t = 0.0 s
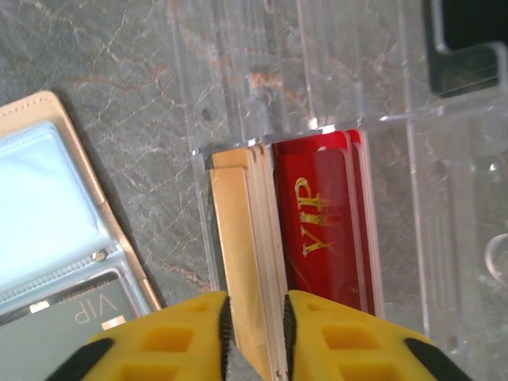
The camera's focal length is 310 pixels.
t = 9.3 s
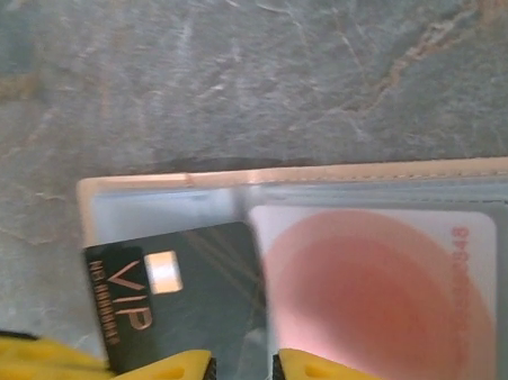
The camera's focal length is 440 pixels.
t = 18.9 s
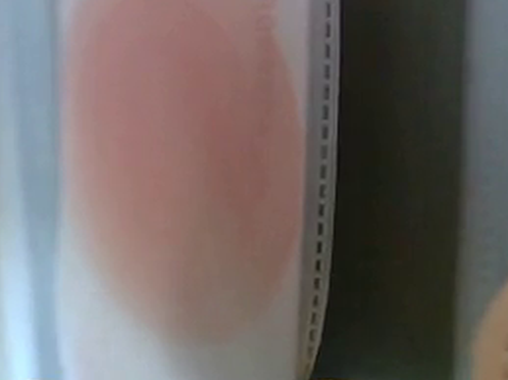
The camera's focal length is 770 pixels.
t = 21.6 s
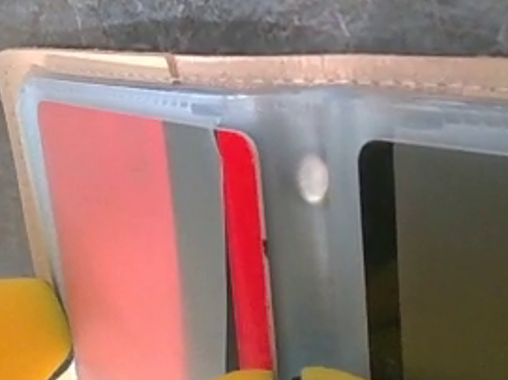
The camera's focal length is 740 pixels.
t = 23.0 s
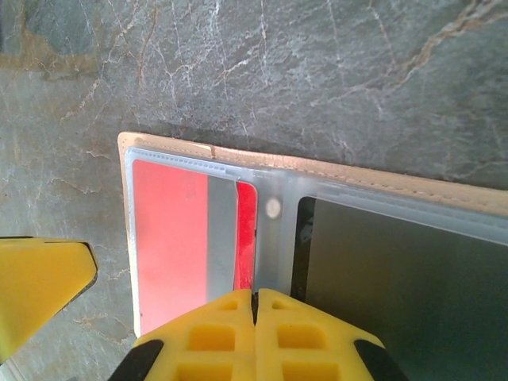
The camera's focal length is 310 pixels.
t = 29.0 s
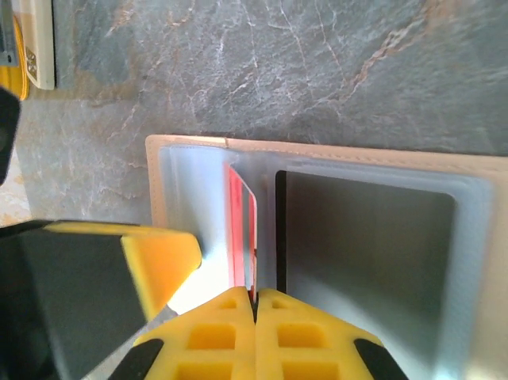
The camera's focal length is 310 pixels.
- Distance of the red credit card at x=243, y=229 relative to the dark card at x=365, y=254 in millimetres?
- 52 mm
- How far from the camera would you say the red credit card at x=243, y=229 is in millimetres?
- 130 mm
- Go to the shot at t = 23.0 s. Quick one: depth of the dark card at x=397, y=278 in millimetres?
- 71 mm
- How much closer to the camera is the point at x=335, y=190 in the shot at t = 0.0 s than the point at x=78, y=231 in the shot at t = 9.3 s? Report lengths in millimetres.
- 77 mm
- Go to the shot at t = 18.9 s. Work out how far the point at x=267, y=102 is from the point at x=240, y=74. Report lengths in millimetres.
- 5 mm
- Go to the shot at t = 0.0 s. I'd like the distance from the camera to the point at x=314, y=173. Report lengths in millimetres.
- 104 mm
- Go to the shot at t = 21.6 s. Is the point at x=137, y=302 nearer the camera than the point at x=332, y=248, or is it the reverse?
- the point at x=332, y=248
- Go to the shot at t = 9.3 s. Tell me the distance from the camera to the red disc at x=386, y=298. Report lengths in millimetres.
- 93 mm
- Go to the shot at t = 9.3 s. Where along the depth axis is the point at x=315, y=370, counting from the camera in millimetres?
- 79 mm
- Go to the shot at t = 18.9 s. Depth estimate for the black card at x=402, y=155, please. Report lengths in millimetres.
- 99 mm
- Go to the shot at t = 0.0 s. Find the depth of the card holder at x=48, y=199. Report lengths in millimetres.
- 143 mm
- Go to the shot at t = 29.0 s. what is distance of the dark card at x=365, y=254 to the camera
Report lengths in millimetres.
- 95 mm
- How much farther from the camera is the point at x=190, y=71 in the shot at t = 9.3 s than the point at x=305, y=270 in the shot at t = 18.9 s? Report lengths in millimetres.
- 26 mm
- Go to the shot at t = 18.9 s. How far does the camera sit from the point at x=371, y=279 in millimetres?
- 104 mm
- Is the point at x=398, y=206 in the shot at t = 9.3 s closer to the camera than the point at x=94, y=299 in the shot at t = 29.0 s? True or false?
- true
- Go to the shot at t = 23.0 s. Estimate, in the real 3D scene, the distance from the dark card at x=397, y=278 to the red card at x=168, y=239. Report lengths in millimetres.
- 87 mm
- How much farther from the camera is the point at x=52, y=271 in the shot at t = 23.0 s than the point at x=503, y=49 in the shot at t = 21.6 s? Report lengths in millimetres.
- 37 mm
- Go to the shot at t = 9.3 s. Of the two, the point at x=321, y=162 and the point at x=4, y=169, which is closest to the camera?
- the point at x=321, y=162
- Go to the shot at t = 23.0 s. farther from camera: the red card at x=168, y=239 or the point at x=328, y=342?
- the red card at x=168, y=239
